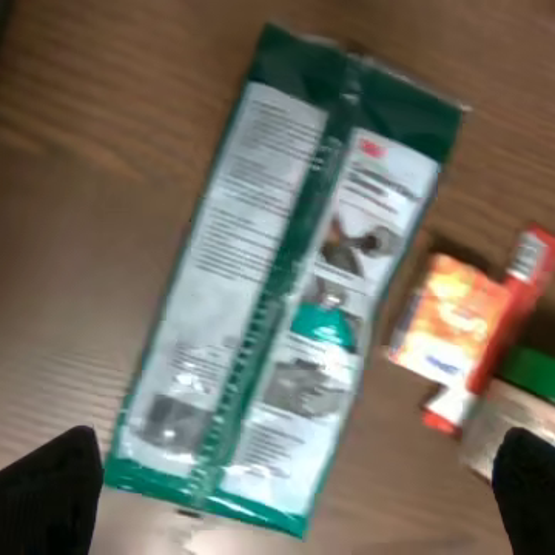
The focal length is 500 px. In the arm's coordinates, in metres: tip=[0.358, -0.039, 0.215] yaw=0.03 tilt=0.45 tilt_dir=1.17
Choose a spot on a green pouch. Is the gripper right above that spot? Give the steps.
Green pouch: pixel (339, 136)
Going straight down, the gripper lands at: (221, 316)
Offset right in the picture: about 0.070 m
Offset up in the picture: about 0.109 m
Picture right, in the arm's axes = (cos(yaw), sin(yaw)) = (cos(0.03), sin(0.03)) = (1.000, 0.030)
Picture up, in the arm's axes = (-sin(yaw), cos(yaw)) = (-0.030, 1.000)
Move = offset right * picture right + offset up * picture up = 0.070 * (1.000, 0.030) + 0.109 * (-0.030, 1.000) = (0.067, 0.111) m
Goal = tip + move = (0.358, -0.039) + (0.067, 0.111) = (0.425, 0.072) m
Length of the move = sqrt(0.067^2 + 0.111^2) = 0.130 m
Lined up (within 0.02 m)? 0.130 >= 0.02, so no
